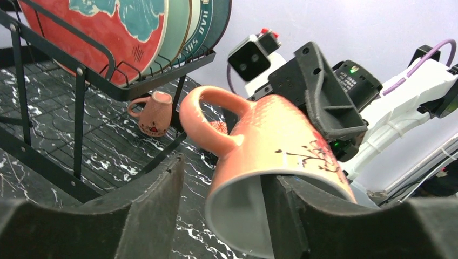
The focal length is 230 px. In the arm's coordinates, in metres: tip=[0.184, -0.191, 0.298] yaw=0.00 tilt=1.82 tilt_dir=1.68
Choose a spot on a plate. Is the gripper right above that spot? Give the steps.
Plate: at (125, 24)
Spot straight below the gripper: (221, 159)
Offset right in the image ≈ -0.120 m
Offset up in the image ≈ 0.168 m
Image right, in the arm's axes = (cos(yaw), sin(yaw)) = (cos(0.00), sin(0.00)) = (1.000, 0.000)
Image up, in the arm's axes = (-sin(yaw), cos(yaw)) = (0.000, 1.000)
Move = offset right × image right + offset up × image up = -0.120 × (1.000, 0.000) + 0.168 × (0.000, 1.000) = (-0.120, 0.168) m
Goal = tip + move = (0.184, -0.191) + (-0.120, 0.168) = (0.064, -0.023) m
Length of the move = √((-0.120)² + 0.168²) = 0.206 m
Lined up (within 0.02 m)? 0.206 ≥ 0.02, so no
